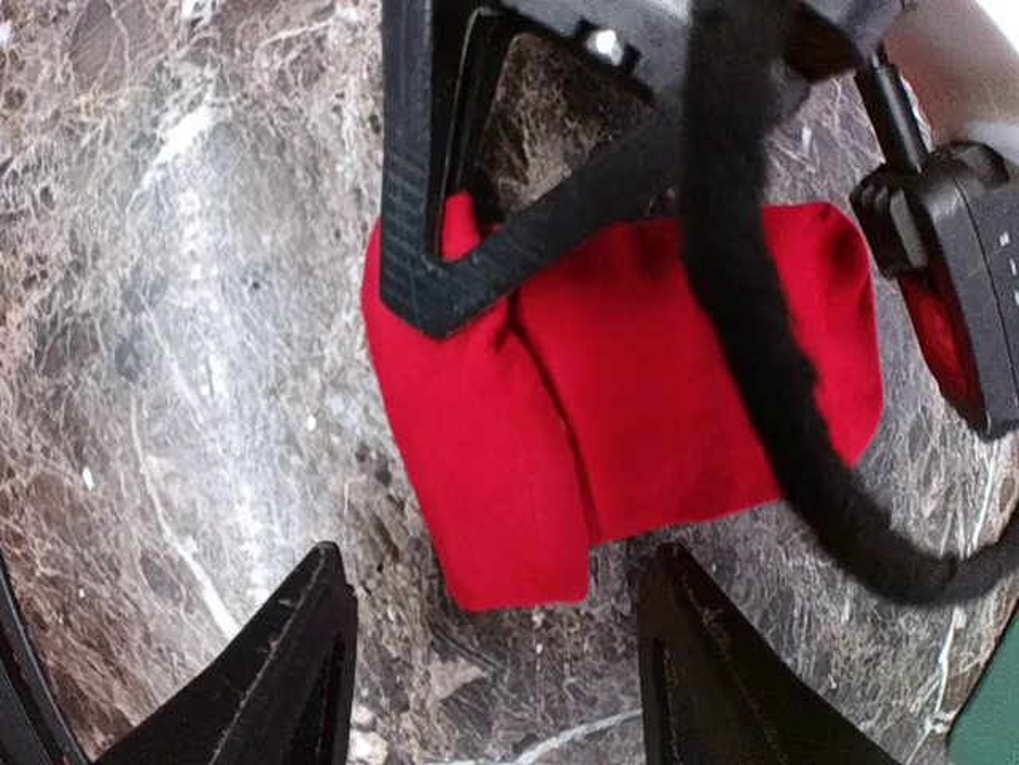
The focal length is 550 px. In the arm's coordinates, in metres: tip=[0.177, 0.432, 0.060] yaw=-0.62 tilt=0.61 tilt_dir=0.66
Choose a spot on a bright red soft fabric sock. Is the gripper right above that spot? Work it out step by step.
Bright red soft fabric sock: at (578, 421)
Where the gripper would land: (480, 539)
Offset right in the picture ≈ 0.026 m
Offset up in the picture ≈ 0.020 m
Picture right, in the arm's axes = (cos(yaw), sin(yaw)) = (cos(-0.62), sin(-0.62)) = (0.814, -0.581)
Picture up, in the arm's axes = (-sin(yaw), cos(yaw)) = (0.581, 0.814)
Move = offset right * picture right + offset up * picture up = 0.026 * (0.814, -0.581) + 0.020 * (0.581, 0.814) = (0.033, 0.001) m
Goal = tip + move = (0.177, 0.432) + (0.033, 0.001) = (0.210, 0.433) m
Length of the move = sqrt(0.033^2 + 0.001^2) = 0.033 m
Lined up (within 0.02 m)? 0.033 >= 0.02, so no
